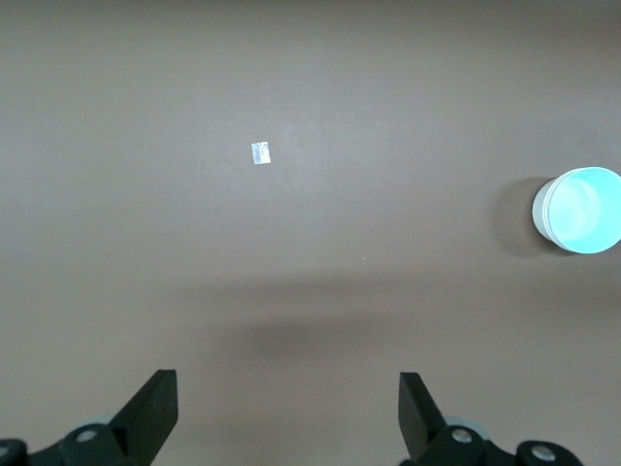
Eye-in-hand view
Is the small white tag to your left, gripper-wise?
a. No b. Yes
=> b
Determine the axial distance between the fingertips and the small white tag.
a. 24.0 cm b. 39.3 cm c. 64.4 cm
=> b
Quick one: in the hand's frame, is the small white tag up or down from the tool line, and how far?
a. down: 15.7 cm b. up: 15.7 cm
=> b
